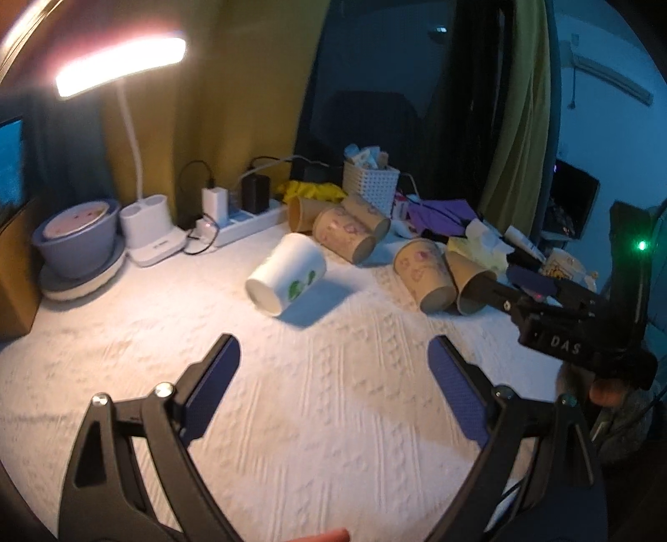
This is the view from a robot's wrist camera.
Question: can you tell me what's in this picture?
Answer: a gripper's two jaws reach over a table with a pale textured cloth, where paper cups lie on their sides near a lit desk lamp, a power strip and some clutter.

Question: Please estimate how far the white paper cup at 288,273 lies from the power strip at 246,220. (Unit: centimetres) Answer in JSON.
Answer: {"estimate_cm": 21.2}

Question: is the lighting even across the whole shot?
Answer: no, bright at left, dim at right

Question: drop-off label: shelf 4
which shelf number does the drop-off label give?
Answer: shelf 4

